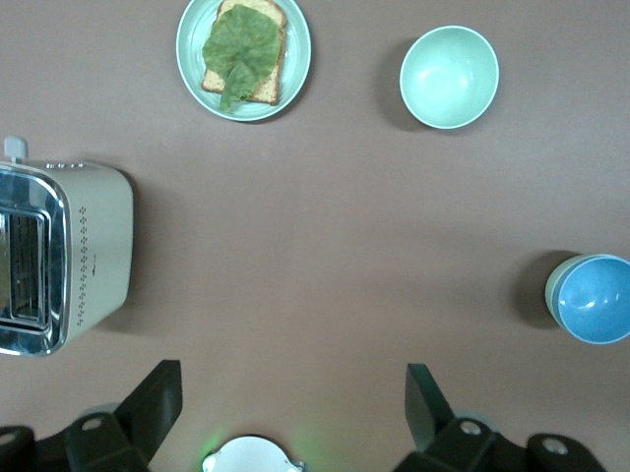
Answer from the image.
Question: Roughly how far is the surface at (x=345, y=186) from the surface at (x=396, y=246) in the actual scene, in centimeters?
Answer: 13.0 centimeters

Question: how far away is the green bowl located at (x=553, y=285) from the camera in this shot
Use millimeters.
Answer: 583 millimeters

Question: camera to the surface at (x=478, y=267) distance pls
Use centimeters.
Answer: 63.1 centimeters

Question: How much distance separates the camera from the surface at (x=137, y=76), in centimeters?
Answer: 59.3 centimeters

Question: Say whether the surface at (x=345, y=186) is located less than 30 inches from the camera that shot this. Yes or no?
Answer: Yes

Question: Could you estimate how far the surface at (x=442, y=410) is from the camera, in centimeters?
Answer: 11.6 centimeters

